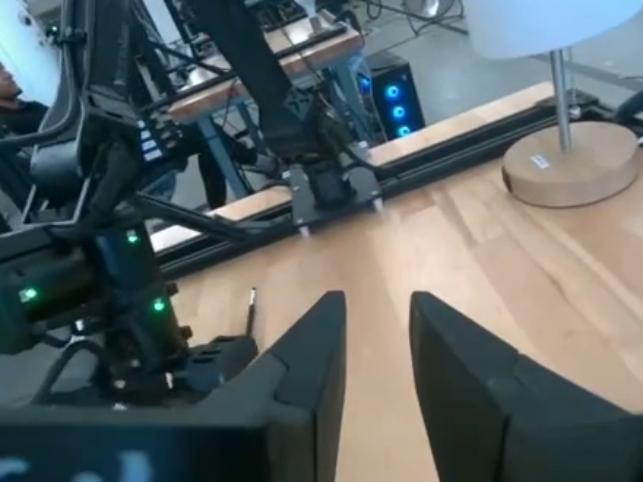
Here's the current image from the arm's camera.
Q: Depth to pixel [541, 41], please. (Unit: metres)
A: 0.419 metres or so.
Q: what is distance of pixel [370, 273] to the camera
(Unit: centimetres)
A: It's roughly 54.2 centimetres from the lens.
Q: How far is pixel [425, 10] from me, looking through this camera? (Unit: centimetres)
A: Its depth is about 486.5 centimetres.
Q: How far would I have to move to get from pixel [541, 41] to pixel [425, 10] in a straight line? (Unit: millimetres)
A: Roughly 5038 millimetres in a straight line.
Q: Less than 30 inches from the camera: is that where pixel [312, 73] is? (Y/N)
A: N
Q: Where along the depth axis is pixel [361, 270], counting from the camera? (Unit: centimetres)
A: About 55.3 centimetres from the camera.
